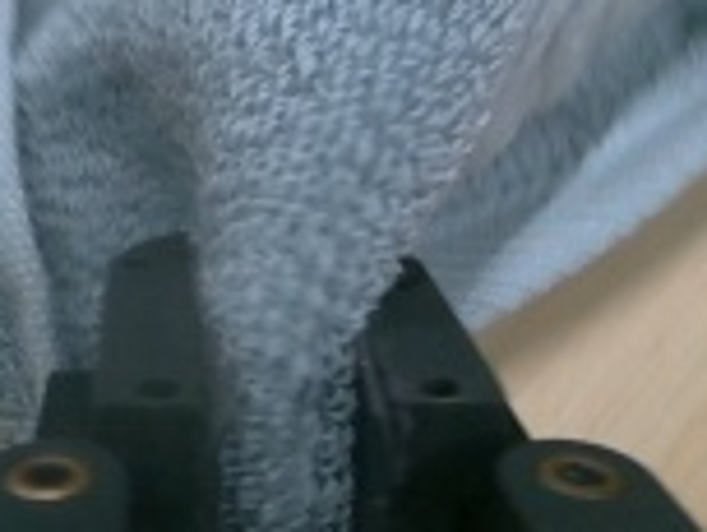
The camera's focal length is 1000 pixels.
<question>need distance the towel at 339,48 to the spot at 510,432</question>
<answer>Approximately 0.036 meters.</answer>
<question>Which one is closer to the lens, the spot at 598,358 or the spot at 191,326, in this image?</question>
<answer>The spot at 191,326.</answer>
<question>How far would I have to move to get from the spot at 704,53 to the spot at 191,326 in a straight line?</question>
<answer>Approximately 0.108 meters.</answer>
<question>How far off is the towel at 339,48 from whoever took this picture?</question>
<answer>Approximately 0.091 meters.</answer>
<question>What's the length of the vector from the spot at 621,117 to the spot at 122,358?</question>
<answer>Approximately 0.093 meters.</answer>
